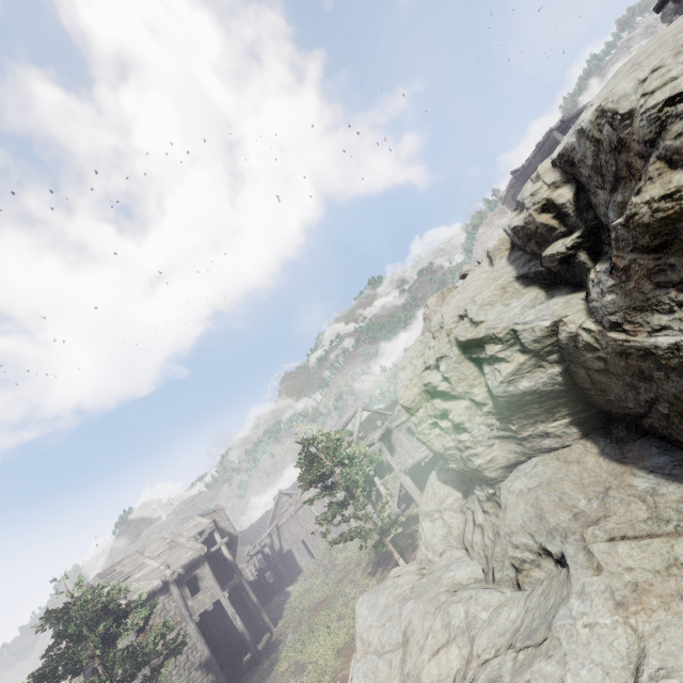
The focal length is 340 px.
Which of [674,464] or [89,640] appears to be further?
[89,640]

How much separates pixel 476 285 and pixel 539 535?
4.87 meters

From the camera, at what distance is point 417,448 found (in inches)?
994

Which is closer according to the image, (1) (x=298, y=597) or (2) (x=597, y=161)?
(2) (x=597, y=161)

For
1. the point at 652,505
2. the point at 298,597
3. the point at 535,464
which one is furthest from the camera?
the point at 298,597

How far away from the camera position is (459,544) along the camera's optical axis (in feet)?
29.4

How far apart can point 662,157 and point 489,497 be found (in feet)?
23.3

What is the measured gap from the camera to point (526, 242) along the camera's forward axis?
225 inches

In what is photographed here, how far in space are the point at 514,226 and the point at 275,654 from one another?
2437cm

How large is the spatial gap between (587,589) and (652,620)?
0.75 metres

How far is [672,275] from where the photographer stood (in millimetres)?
3203

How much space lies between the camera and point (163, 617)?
1998 centimetres

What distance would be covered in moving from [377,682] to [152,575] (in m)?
20.0

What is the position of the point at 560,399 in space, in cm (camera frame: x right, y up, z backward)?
(376, -100, -586)

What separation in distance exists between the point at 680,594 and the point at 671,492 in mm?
1150

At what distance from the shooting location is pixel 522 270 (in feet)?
20.3

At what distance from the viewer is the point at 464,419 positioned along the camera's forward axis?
7320mm

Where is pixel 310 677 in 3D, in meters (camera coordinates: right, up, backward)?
(-1.22, -13.05, -13.27)

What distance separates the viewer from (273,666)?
17.7m

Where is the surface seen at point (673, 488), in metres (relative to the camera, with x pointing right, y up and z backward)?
(4.23, -1.87, -4.35)

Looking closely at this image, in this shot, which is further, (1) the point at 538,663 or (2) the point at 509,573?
(2) the point at 509,573

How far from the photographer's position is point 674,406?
156 inches

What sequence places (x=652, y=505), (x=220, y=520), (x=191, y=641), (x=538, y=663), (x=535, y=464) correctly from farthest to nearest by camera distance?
(x=220, y=520) > (x=191, y=641) > (x=535, y=464) > (x=652, y=505) > (x=538, y=663)
